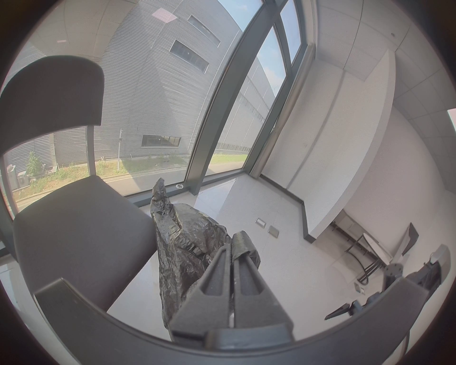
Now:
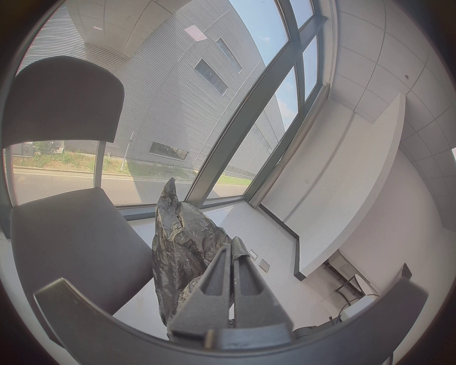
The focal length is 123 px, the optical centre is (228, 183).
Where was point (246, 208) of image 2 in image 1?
[247, 180]
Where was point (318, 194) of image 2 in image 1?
[317, 157]
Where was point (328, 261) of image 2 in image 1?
[334, 223]
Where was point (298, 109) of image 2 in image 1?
[285, 73]
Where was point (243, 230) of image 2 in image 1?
[249, 203]
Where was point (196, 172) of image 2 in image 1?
[190, 156]
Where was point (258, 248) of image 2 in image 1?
[265, 216]
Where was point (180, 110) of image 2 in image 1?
[162, 95]
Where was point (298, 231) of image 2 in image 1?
[302, 196]
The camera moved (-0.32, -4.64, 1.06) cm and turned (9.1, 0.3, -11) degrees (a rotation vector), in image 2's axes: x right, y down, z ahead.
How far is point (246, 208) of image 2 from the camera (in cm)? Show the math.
In image 1: (247, 180)
Lens distortion: small
Corrected for the turn = (247, 180) rotated by (-9.1, -0.3, 11) degrees = (245, 203)
Disparity in y = 203 - 208 = -5 px, too small to triangulate
Depth by eye ~ 215.1 cm
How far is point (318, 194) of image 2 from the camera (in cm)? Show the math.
In image 1: (317, 157)
Lens distortion: too large to triangulate
Depth by eye ~ 199.3 cm
